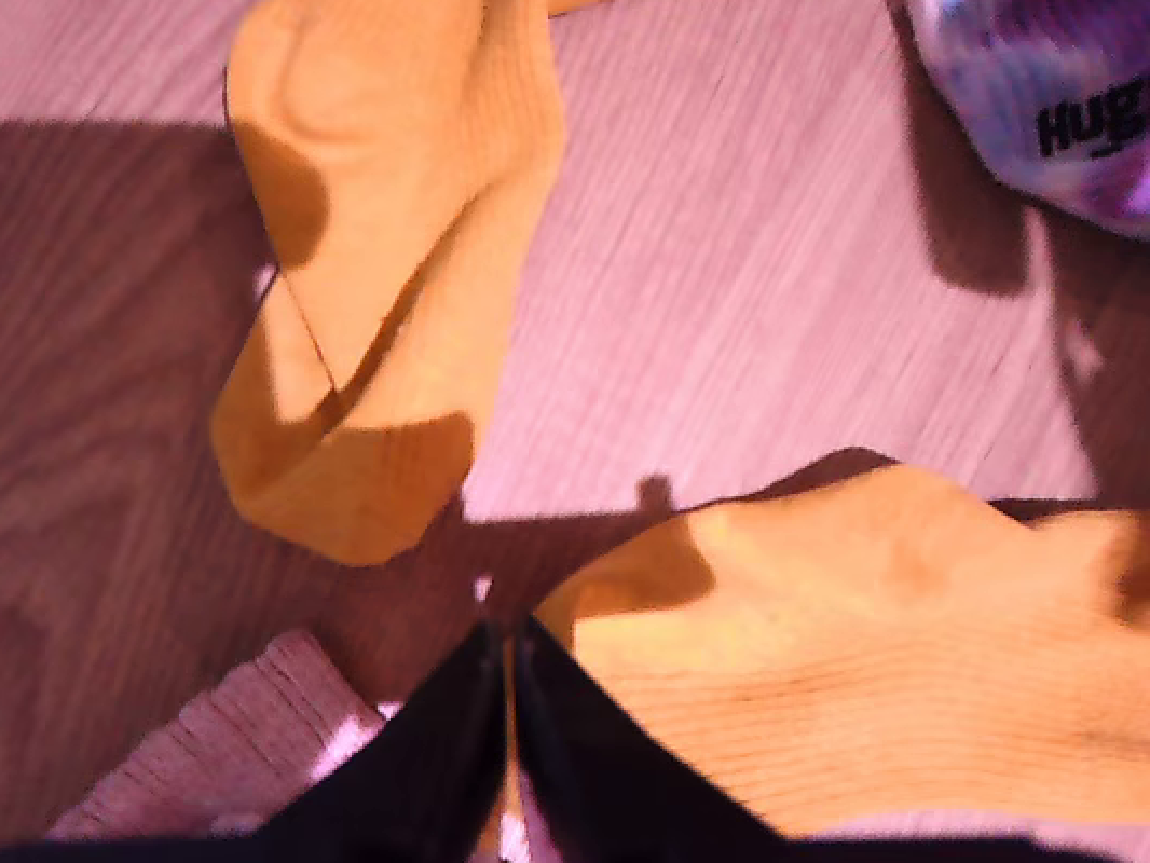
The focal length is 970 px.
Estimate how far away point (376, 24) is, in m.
0.209
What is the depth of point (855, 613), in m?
0.210
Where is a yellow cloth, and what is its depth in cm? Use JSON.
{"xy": [400, 128], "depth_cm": 20.8}
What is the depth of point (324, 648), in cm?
21.2
